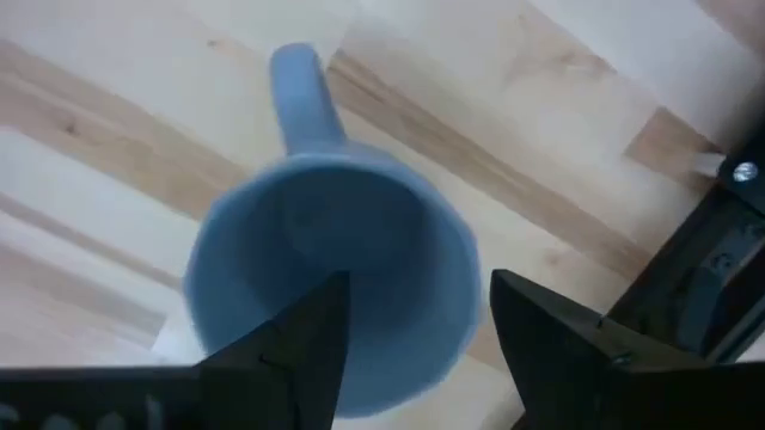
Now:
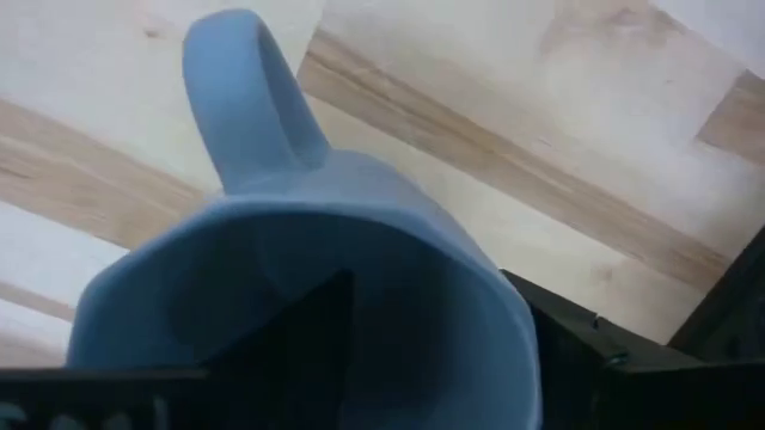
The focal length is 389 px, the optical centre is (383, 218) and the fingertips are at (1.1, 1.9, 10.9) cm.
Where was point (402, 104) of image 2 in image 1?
[399, 111]
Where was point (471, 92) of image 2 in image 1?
[452, 105]
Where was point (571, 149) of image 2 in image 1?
[528, 155]
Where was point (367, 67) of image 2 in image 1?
[374, 80]
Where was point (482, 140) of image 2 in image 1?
[458, 144]
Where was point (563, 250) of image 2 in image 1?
[519, 237]
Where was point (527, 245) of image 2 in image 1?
[491, 231]
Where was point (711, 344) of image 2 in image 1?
[631, 321]
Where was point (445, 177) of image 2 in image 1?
[430, 170]
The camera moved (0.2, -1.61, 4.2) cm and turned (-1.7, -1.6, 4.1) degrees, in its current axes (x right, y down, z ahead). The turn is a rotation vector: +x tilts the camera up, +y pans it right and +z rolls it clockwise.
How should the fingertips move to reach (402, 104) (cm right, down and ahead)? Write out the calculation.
Match in image 1: (399, 111)
Lens distortion: small
With the camera's turn undone = (399, 111) rotated by (1.7, 1.6, -4.1) degrees = (402, 97)
Disparity in y = 97 − 104 = -7 px, too small to triangulate
Depth by eye ≈ 14.7 cm
Right of the camera = (x − centre x) × depth ÷ focal length = (402 − 383) × 14.7 ÷ 389 = 0.7 cm
Down from the camera = (y − centre y) × depth ÷ focal length = (104 − 218) × 14.7 ÷ 389 = -4.3 cm
Offset = (right, down, depth) − fingertips = (0.7, -4.3, 14.7) − (1.1, 1.9, 10.9) = (-0.4, -6.2, 3.8) cm
Would the fingertips close on that exact spot? no
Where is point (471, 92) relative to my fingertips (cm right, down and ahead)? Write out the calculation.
Match in image 1: (452, 105)
Lens distortion: small
With the camera's turn undone = (452, 105) rotated by (1.7, 1.6, -4.1) degrees = (455, 87)
Disparity in x = 455 − 471 = -16 px
Pixels from centre = 455 − 383 = 72 px
Depth = (focal length × move right − pixels from centre × move ahead) ÷ disparity = (389 × 0.2 − 72 × 4.2) ÷ (-16) = (77.8 − 302.4) ÷ (-16) = -224.6 ÷ (-16) = 14.0 cm
Right of the camera = (x − centre x) × depth ÷ focal length = (471 − 383) × 14.0 ÷ 389 = 3.2 cm
Down from the camera = (y − centre y) × depth ÷ focal length = (92 − 218) × 14.0 ÷ 389 = -4.5 cm
Offset = (right, down, depth) − fingertips = (3.2, -4.5, 14.0) − (1.1, 1.9, 10.9) = (2.1, -6.4, 3.1) cm
Would the fingertips close on that exact spot? no
